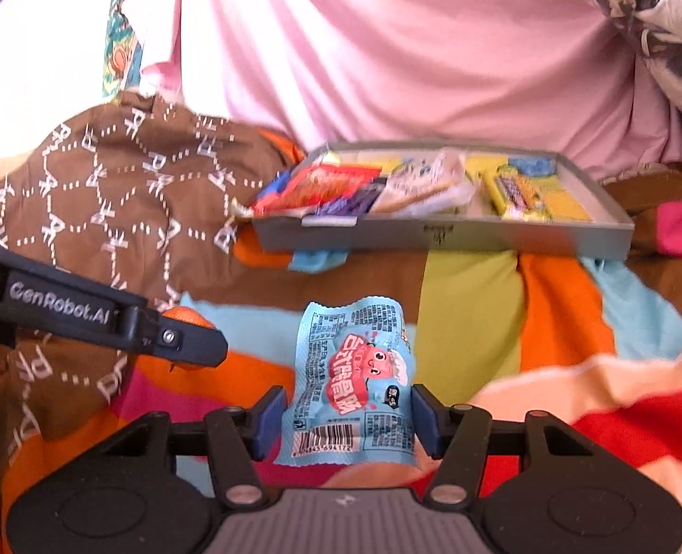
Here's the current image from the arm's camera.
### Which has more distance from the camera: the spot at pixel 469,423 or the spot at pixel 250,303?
The spot at pixel 250,303 is more distant.

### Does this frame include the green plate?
No

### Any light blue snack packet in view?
Yes

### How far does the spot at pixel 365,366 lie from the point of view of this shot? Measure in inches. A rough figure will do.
About 5 inches from the camera.

